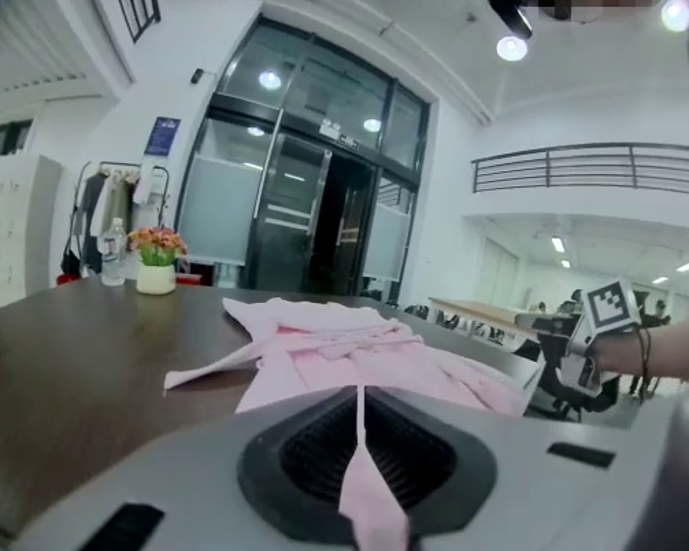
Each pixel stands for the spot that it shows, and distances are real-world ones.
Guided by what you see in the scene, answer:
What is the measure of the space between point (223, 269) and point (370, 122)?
3215 mm

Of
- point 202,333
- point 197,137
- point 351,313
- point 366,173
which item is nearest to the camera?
point 202,333

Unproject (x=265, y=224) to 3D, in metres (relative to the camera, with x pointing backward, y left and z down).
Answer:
(-2.553, 1.017, -0.659)

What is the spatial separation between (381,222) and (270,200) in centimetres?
179.8

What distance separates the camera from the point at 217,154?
85.58 inches

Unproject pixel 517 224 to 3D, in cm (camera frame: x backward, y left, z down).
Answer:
(-384.4, -395.5, -123.3)

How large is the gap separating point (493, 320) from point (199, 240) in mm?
3051

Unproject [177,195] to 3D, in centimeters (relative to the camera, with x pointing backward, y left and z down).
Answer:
(-193.8, 188.8, -91.1)

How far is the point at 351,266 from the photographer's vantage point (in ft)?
10.802

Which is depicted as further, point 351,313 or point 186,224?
point 186,224

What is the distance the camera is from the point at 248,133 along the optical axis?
7.503 feet

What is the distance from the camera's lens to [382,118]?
10.216 feet

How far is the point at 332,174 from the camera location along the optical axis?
310.3 cm

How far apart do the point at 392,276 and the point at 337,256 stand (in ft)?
3.452

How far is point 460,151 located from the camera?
3575 millimetres

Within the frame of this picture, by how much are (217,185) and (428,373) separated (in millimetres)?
2869

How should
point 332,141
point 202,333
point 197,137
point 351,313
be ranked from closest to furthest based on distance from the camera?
point 202,333
point 351,313
point 197,137
point 332,141

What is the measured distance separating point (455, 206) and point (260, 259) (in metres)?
3.655

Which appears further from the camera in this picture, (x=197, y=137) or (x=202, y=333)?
(x=197, y=137)

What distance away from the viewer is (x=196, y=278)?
1.813 m

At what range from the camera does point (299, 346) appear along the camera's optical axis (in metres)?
0.312

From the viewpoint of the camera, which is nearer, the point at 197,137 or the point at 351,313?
the point at 351,313

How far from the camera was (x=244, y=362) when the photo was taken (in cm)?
27.2
